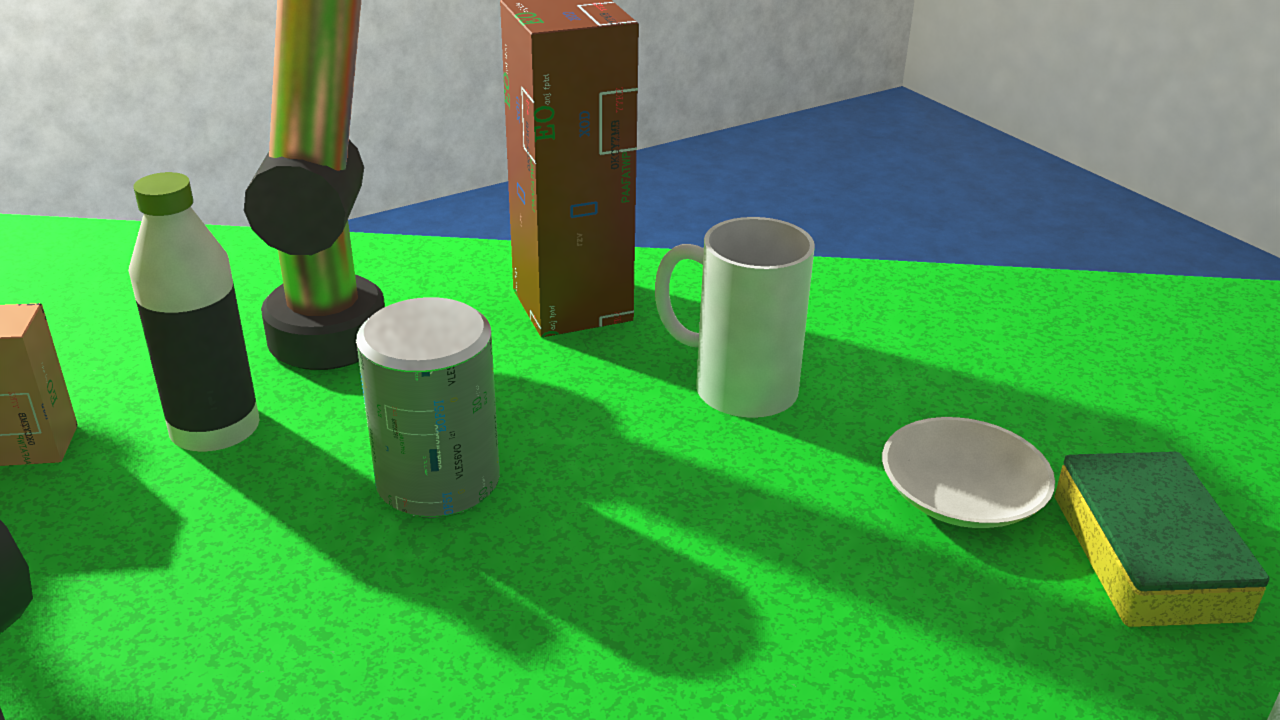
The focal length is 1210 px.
### How much is the distance from the mug at (746, 313) to the can at (430, 405)?
21.0 cm.

### How far into the scene is the mug at (746, 313), counting from the camera?
74.9 cm.

### Figure out whether point (148, 115) or the bowl at (968, 472) is nearer the camera.
The bowl at (968, 472).

### Let me know the depth of the bottle at (190, 320).
70.1 cm.

### Depth comparison between point (135, 347) and the can at (430, 405): which is farther?
Point (135, 347).

